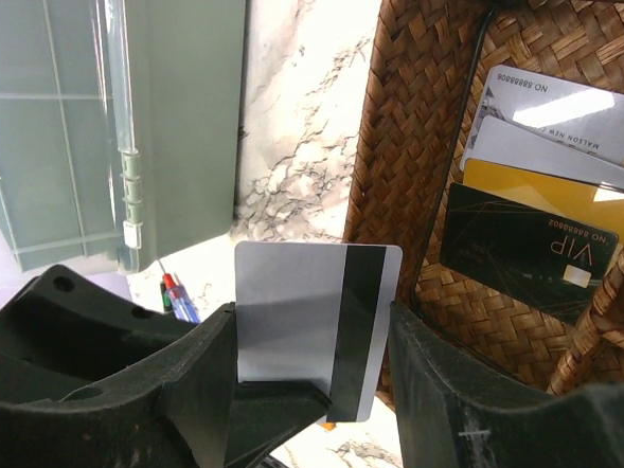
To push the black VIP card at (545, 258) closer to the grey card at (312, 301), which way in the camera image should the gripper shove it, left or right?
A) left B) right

A

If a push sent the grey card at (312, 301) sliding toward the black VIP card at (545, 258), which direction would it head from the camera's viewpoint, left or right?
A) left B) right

B

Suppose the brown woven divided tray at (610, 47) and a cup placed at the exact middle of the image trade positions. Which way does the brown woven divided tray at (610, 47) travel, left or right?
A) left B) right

A

